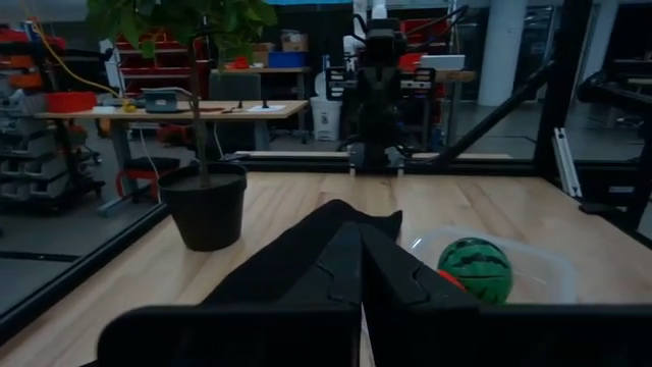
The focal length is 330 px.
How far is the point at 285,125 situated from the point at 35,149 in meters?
2.82

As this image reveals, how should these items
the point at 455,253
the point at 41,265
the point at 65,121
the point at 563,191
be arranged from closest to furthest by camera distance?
1. the point at 455,253
2. the point at 563,191
3. the point at 41,265
4. the point at 65,121

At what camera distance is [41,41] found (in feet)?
8.63

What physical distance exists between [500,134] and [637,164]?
3.42m

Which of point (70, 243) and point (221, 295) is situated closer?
point (221, 295)

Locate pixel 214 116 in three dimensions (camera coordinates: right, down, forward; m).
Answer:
(-0.801, -0.489, 2.312)

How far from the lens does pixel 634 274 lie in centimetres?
39.3

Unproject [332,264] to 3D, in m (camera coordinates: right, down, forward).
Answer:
(0.001, 0.018, 0.076)

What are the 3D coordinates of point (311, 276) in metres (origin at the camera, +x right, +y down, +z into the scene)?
(-0.004, 0.019, 0.070)

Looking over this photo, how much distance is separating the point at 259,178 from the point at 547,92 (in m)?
0.64

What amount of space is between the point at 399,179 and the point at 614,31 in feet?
18.79

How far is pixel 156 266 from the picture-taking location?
43.1 centimetres

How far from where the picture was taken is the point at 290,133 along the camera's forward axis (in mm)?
4700

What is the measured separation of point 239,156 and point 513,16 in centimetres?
527.3

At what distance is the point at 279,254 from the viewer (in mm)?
420

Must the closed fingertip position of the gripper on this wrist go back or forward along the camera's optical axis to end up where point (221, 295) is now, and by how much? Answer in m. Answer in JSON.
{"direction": "forward", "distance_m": 0.236}

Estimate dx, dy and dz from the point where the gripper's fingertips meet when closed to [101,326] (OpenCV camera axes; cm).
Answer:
(-24.0, 12.3, 22.0)

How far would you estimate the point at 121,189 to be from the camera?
296.0 cm

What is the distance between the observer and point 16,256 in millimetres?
2118

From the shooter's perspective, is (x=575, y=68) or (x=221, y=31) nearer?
(x=221, y=31)

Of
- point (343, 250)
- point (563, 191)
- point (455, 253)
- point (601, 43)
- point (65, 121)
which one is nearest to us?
point (343, 250)

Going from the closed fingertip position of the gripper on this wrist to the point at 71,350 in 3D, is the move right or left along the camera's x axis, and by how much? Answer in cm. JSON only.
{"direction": "left", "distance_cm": 24.8}

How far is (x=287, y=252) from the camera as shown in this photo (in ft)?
1.39

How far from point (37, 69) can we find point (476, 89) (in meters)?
5.30

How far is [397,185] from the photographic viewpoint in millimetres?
699

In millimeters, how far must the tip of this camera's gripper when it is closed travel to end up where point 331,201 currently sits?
468

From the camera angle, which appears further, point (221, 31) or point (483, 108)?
point (483, 108)
